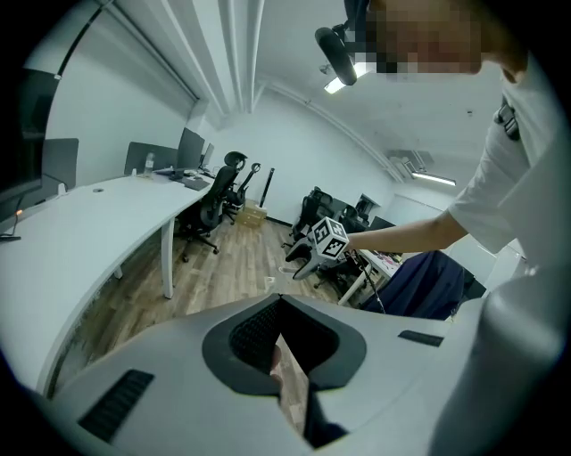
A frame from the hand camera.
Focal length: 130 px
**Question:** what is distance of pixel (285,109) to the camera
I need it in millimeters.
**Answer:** 2366 millimeters

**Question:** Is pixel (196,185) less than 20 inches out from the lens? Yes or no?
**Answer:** no

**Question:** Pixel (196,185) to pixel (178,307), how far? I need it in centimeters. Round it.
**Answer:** 101 centimeters

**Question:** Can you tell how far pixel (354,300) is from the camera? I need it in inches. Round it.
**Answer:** 66 inches

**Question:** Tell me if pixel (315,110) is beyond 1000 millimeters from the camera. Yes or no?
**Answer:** yes

